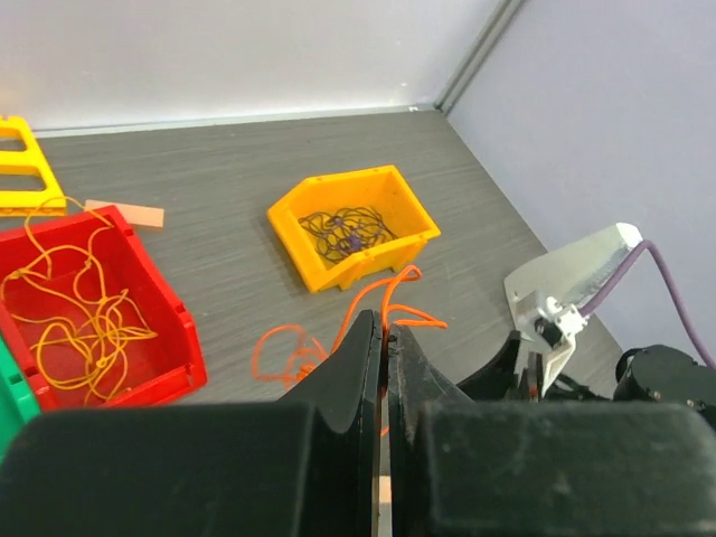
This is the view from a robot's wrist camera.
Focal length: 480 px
estimated depth of the spot at (135, 161) (m) ... 0.594
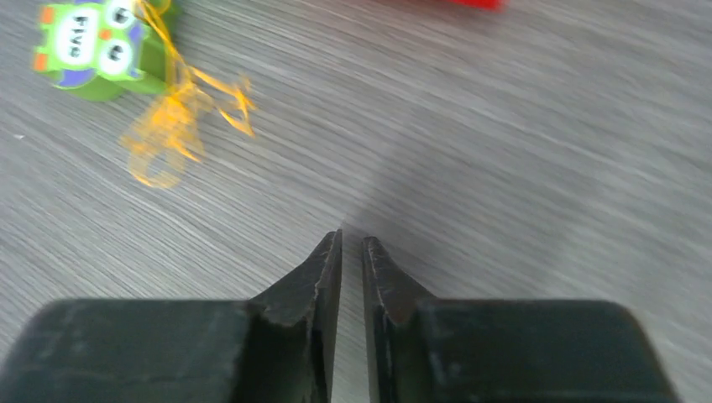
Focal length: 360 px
estimated depth of the spot at (679, 138) (m) ... 0.131
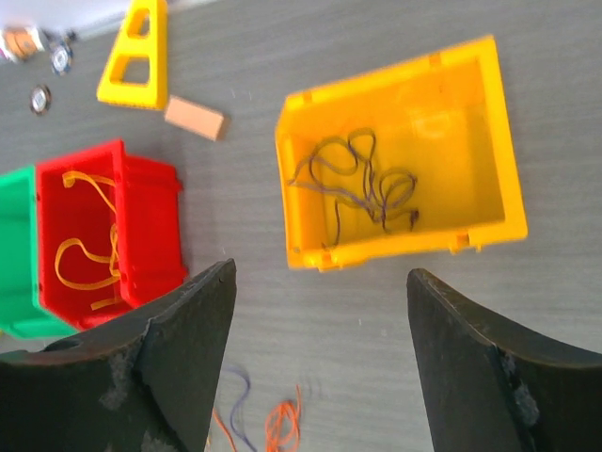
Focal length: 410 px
estimated depth of the spot at (324, 406) (m) ... 0.350
